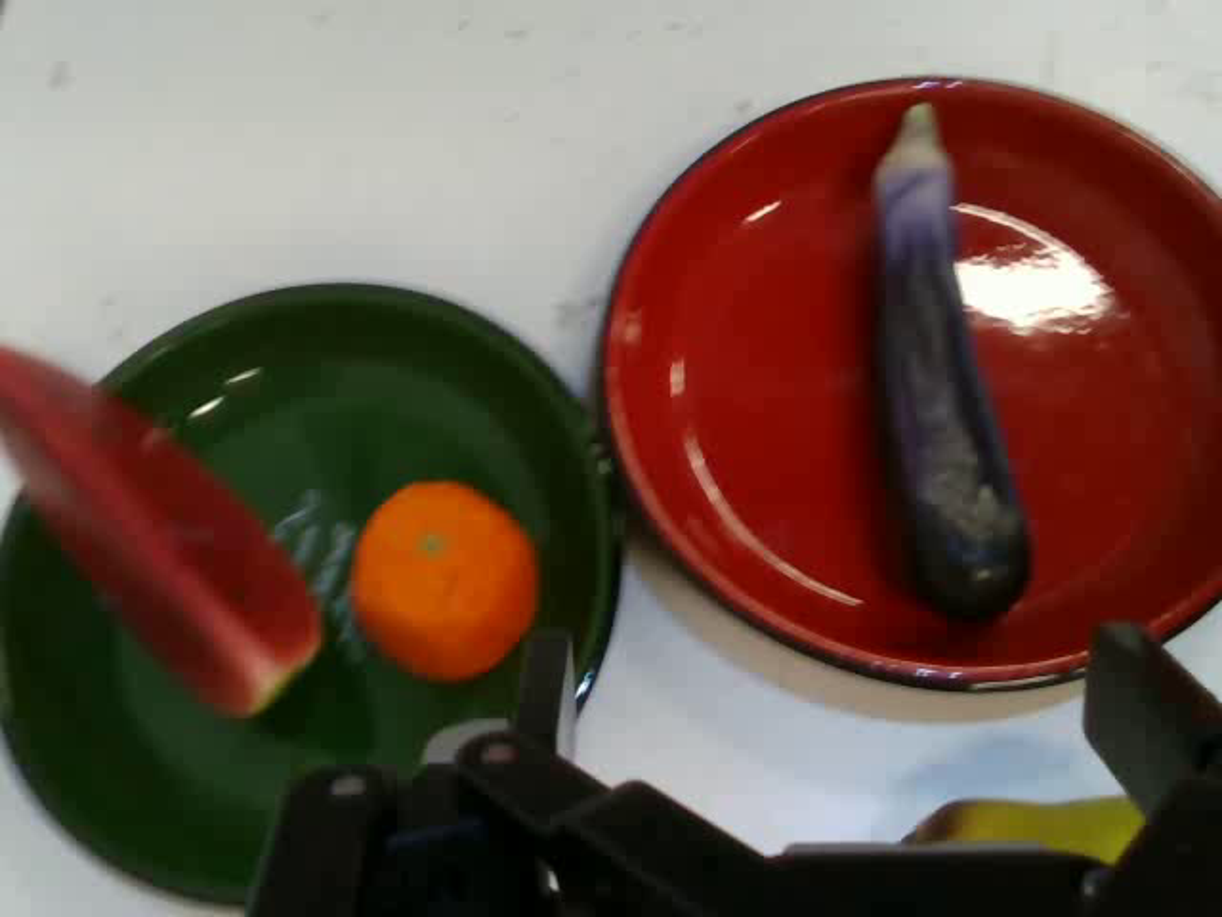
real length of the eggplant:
17.7 cm
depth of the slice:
36.8 cm
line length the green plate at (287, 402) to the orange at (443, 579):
12.4 cm
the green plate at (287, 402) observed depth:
45.7 cm
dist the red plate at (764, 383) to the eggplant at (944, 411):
7.5 cm
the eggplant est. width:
3.6 cm
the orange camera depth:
37.9 cm
